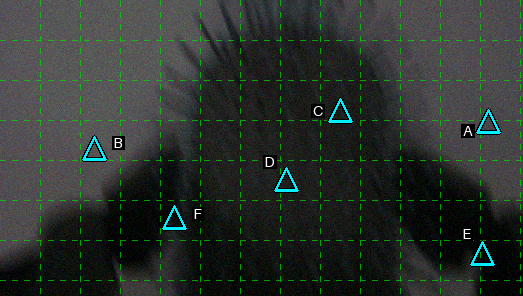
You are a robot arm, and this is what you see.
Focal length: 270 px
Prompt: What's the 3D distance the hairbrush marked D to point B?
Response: 106 millimeters

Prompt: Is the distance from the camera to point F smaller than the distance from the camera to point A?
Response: yes

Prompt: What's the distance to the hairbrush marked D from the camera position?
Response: 78 millimeters

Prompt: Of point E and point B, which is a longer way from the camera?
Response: point B

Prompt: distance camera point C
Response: 77 millimeters

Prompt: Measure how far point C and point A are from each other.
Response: 97 millimeters

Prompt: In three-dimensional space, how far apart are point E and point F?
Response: 80 millimeters

